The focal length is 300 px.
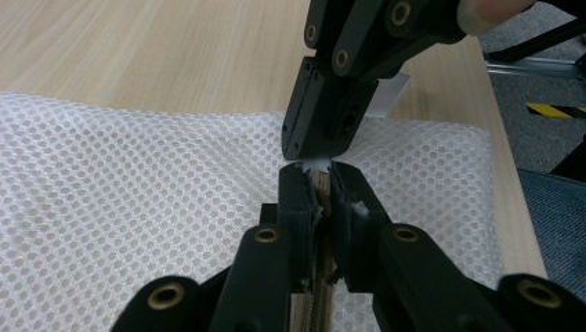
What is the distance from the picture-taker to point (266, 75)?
0.528ft

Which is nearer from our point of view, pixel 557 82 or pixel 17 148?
pixel 17 148

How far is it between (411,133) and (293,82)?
68mm

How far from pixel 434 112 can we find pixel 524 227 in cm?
6.2

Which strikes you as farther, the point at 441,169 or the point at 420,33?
the point at 441,169

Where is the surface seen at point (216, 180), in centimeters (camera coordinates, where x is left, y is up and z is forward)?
(3.1, -0.6, 12.0)

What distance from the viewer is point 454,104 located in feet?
0.487

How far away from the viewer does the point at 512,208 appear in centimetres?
12.0

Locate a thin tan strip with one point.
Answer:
(319, 190)

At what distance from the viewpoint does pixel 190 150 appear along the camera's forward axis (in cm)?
12.7

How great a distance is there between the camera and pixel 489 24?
6.3 centimetres

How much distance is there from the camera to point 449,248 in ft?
0.346

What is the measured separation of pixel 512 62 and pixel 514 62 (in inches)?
0.40

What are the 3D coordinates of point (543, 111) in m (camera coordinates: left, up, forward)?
(-0.856, 0.187, 1.014)

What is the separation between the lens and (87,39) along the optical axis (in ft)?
0.559

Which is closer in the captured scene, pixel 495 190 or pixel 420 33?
pixel 420 33

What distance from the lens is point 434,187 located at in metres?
0.114

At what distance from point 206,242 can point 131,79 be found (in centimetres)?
10.1
